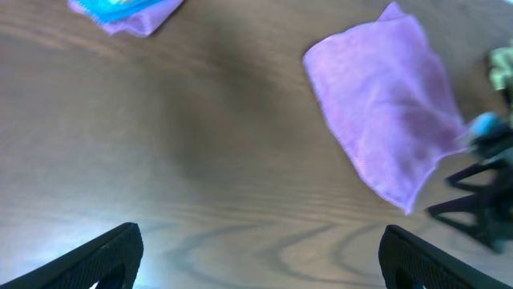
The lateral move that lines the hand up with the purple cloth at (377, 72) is 20.0 centimeters to the right.
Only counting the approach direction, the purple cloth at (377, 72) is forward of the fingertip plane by 37.6 centimeters.
